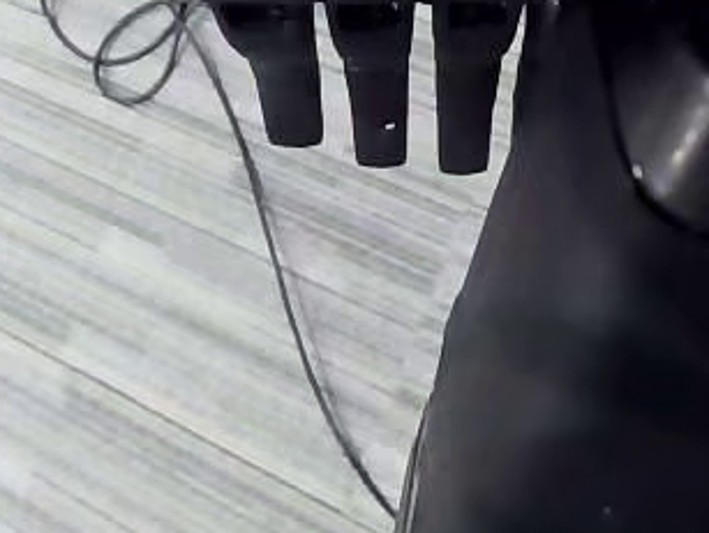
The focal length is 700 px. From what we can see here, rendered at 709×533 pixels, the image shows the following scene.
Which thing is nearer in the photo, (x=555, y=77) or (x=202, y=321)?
(x=555, y=77)

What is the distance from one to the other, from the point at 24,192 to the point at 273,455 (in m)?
0.380

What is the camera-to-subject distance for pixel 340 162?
663mm

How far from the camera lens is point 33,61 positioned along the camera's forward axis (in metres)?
0.786

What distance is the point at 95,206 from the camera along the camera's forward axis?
76.6 centimetres

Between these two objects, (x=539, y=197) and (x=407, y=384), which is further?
(x=407, y=384)

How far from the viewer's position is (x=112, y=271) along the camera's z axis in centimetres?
76.2

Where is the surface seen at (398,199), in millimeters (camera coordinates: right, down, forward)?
(41, -61, 643)

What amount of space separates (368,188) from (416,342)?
150 mm

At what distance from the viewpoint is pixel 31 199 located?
795 millimetres

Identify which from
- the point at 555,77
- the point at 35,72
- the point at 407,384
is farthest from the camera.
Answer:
the point at 35,72

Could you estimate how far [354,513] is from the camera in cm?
67.7

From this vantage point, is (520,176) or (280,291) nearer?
(520,176)

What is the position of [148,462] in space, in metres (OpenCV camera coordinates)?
(-0.197, 0.193, 0.758)

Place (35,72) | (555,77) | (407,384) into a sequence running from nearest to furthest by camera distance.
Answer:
(555,77) → (407,384) → (35,72)

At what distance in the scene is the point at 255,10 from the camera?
0.099 metres

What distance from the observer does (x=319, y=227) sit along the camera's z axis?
67.4 centimetres

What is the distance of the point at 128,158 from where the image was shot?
2.456ft

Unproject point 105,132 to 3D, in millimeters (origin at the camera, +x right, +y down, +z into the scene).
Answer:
(-246, -137, 757)

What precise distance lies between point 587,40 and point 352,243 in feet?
1.963

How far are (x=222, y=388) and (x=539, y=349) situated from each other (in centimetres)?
66.2

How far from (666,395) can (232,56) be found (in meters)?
0.678
